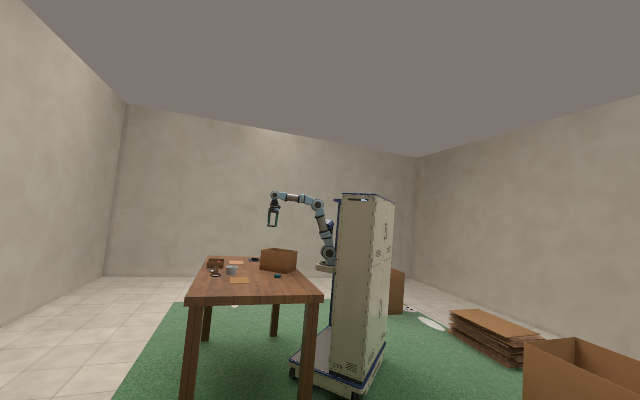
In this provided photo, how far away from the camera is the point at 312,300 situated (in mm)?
1512

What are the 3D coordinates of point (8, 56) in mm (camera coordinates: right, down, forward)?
(-2610, -1202, 2136)

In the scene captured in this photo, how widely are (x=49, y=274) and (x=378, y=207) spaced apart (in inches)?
147.92

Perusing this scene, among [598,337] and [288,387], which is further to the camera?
[598,337]

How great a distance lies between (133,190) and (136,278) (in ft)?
4.800

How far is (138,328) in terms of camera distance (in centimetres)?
254.9

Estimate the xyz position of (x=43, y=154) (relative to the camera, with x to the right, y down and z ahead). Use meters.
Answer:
(-2.854, -0.470, 2.632)

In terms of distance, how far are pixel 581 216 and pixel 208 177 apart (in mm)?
5554

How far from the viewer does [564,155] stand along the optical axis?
133.89 inches

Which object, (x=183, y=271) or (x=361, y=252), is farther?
(x=183, y=271)

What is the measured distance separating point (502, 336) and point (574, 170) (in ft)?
7.884

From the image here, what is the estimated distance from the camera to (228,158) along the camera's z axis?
481.8 cm

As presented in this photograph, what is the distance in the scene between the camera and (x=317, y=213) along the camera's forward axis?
2.099 m

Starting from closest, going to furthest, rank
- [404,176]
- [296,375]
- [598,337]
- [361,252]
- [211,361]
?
[361,252]
[296,375]
[211,361]
[598,337]
[404,176]

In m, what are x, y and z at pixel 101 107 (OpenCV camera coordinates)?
(-3.089, -1.307, 3.604)

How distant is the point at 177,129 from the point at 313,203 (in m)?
3.737

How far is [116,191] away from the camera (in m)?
4.236

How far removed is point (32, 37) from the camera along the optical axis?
7.709 ft

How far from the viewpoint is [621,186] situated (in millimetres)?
2868

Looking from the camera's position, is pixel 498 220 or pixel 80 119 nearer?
pixel 80 119

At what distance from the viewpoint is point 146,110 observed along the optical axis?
4.416m

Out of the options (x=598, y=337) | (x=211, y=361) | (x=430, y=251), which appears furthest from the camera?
(x=430, y=251)

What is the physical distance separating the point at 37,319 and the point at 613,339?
19.937 feet
